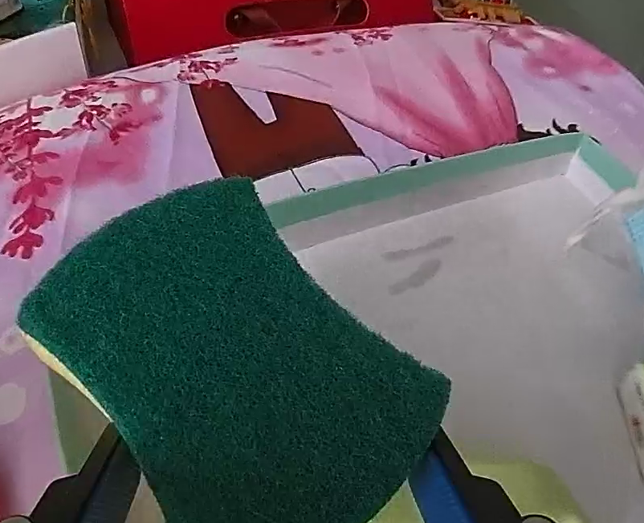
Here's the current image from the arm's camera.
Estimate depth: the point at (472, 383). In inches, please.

7

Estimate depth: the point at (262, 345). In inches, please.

4

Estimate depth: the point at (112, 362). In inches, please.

4

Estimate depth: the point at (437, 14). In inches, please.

22

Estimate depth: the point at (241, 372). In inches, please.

4

